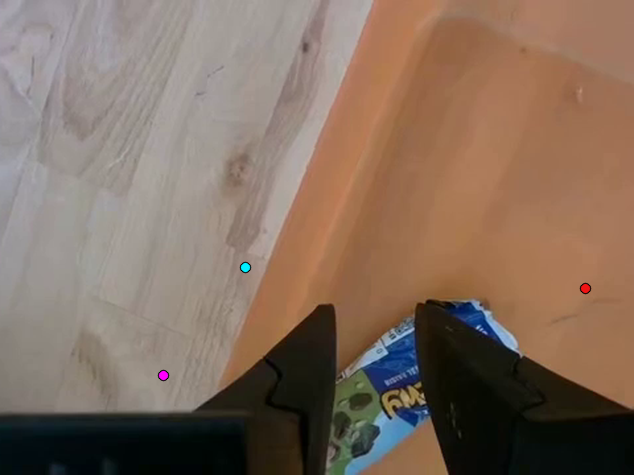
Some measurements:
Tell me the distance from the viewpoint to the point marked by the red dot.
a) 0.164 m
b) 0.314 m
a)
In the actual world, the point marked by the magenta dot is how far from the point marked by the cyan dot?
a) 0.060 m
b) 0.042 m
a)
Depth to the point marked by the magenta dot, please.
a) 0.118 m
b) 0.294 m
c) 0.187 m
c)
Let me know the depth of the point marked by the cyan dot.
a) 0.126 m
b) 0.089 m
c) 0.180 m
c)
